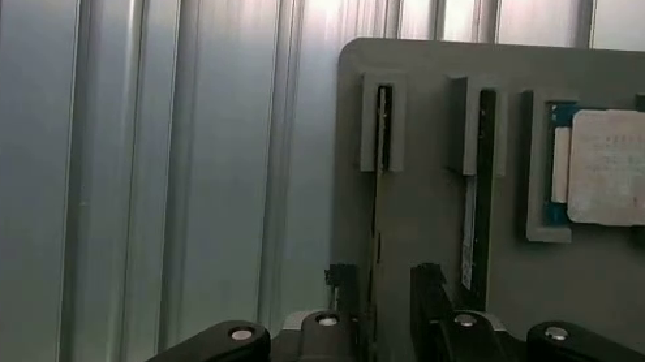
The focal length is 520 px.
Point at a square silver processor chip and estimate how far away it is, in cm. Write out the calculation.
Location: (620, 149)
Edges: (614, 224), (624, 111)
Apparent span = √((624 - 614)² + (224 - 111)²) = 113 px
Real span ≈ 4.2 cm
Distance = focal length × real span / apparent span = 520 × 4.2 / 113 = 19.3 cm
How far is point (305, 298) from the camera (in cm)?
20.6
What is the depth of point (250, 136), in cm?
20.6
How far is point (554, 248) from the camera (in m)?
0.20
